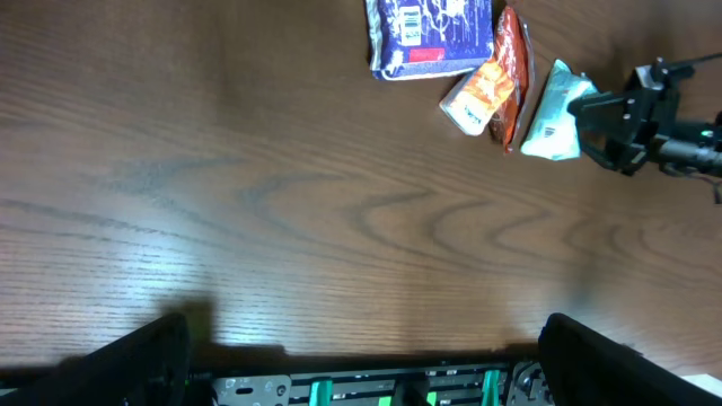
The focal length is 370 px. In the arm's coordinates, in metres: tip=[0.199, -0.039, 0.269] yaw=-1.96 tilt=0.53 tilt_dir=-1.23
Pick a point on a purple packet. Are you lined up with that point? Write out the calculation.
Purple packet: pixel (432, 34)
Going straight down, the gripper lands at: (244, 208)
Gap right in the picture ~ 0.169 m
Gap up in the picture ~ 0.167 m
Picture right, in the arm's axes = (cos(yaw), sin(yaw)) = (cos(-1.96), sin(-1.96)) = (-0.379, -0.925)
Picture up, in the arm's axes = (-sin(yaw), cos(yaw)) = (0.925, -0.379)
Move = gap right * picture right + gap up * picture up = 0.169 * (-0.379, -0.925) + 0.167 * (0.925, -0.379) = (0.090, -0.220) m
Target = tip + move = (0.199, -0.039) + (0.090, -0.220) = (0.289, -0.259) m
Length of the move = sqrt(0.090**2 + (-0.220)**2) = 0.238 m
Lined up (within 0.02 m)? 0.238 >= 0.02, so no
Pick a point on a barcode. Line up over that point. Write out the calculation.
Barcode: pixel (410, 16)
Going straight down, the gripper lands at: (244, 208)
Gap right in the picture ~ 0.145 m
Gap up in the picture ~ 0.181 m
Picture right, in the arm's axes = (cos(yaw), sin(yaw)) = (cos(-1.96), sin(-1.96)) = (-0.379, -0.925)
Picture up, in the arm's axes = (-sin(yaw), cos(yaw)) = (0.925, -0.379)
Move = gap right * picture right + gap up * picture up = 0.145 * (-0.379, -0.925) + 0.181 * (0.925, -0.379) = (0.112, -0.203) m
Target = tip + move = (0.199, -0.039) + (0.112, -0.203) = (0.311, -0.242) m
Length of the move = sqrt(0.112**2 + (-0.203)**2) = 0.232 m
Lined up before the move (within 0.02 m)? 0.232 >= 0.02, so no
